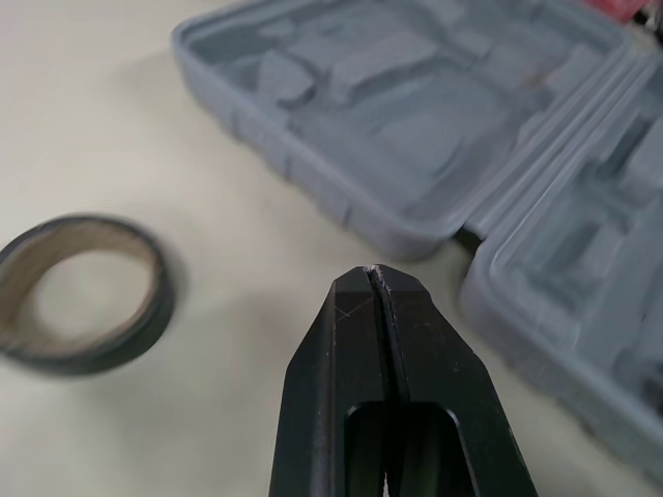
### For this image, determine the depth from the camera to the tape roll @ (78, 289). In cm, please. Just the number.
10.7

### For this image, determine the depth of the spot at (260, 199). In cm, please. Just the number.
13.3

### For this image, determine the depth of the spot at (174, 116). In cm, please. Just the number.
14.4

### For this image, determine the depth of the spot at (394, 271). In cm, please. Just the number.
9.2

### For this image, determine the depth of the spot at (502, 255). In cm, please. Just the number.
12.0

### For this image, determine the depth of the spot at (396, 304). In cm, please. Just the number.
7.4

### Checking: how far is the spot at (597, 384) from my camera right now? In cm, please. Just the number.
10.1

